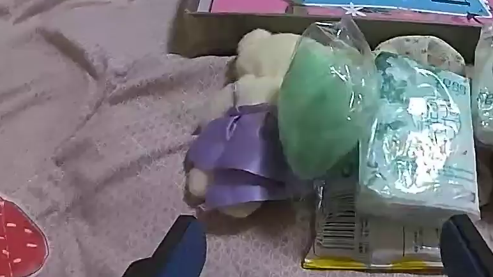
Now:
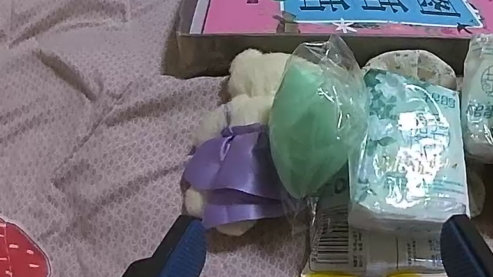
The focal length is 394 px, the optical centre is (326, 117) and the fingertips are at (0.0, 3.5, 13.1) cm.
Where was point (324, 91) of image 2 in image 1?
[336, 70]
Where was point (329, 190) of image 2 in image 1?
[337, 173]
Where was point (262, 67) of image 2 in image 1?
[270, 47]
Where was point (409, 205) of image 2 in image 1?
[419, 191]
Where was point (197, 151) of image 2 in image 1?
[202, 131]
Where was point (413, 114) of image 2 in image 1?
[423, 99]
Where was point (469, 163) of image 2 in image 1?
[478, 151]
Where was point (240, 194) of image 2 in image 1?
[246, 174]
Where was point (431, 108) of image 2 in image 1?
[442, 93]
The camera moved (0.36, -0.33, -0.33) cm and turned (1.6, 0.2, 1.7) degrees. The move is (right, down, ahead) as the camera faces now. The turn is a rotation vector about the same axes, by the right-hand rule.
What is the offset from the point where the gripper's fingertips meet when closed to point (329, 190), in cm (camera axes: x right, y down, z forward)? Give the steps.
Same point in image 1: (337, 173)
Lens distortion: small
Without the rotation = (337, 173) rotated by (-1.6, -0.2, -1.7) degrees = (337, 184)
Disparity in x = 337 - 329 = 8 px, too small to triangulate
Estimated depth ≈ 18.7 cm
Right of the camera = (x - centre x) * depth / focal length = (329 - 326) * 18.7 / 394 = 0.1 cm
Down from the camera = (y - centre y) * depth / focal length = (190 - 117) * 18.7 / 394 = 3.5 cm
Offset = (right, down, depth) - fingertips = (0.1, 3.5, 18.7) - (0.0, 3.5, 13.1) = (0.1, 0.0, 5.6) cm
Between the fingers? no
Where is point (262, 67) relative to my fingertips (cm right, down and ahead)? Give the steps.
Same point in image 1: (270, 47)
Lens distortion: small
Without the rotation = (270, 47) rotated by (-1.6, -0.2, -1.7) degrees = (267, 60)
Disparity in y = 60 - 67 = -7 px, too small to triangulate
Estimated depth ≈ 21.3 cm
Right of the camera = (x - centre x) * depth / focal length = (262 - 326) * 21.3 / 394 = -3.5 cm
Down from the camera = (y - centre y) * depth / focal length = (67 - 117) * 21.3 / 394 = -2.7 cm
Offset = (right, down, depth) - fingertips = (-3.5, -2.7, 21.3) - (0.0, 3.5, 13.1) = (-3.5, -6.2, 8.2) cm
Between the fingers? no
